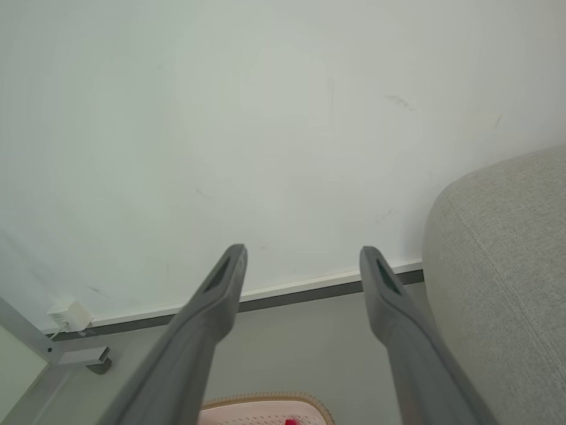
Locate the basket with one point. (267, 407)
